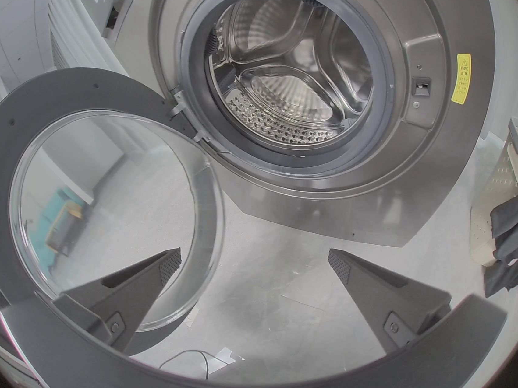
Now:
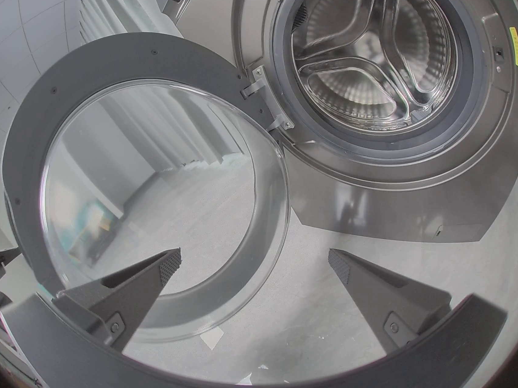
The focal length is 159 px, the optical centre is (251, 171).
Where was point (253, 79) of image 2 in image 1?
[176, 102]
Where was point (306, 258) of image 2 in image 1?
[244, 242]
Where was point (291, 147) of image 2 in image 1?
[215, 155]
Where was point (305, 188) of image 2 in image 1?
[235, 186]
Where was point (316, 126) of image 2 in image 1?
[229, 142]
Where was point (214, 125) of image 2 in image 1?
hidden
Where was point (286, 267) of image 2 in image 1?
[229, 248]
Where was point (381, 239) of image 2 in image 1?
[307, 231]
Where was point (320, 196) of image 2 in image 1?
[248, 193]
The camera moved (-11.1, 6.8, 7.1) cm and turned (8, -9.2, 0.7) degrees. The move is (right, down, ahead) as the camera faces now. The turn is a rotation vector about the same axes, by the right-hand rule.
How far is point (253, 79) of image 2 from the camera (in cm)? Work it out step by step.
Same point in image 1: (176, 102)
Lens distortion: too large to triangulate
Depth ≈ 27.2 cm
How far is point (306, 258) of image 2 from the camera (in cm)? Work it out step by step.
Same point in image 1: (244, 242)
Lens distortion: too large to triangulate
Depth ≈ 46.8 cm
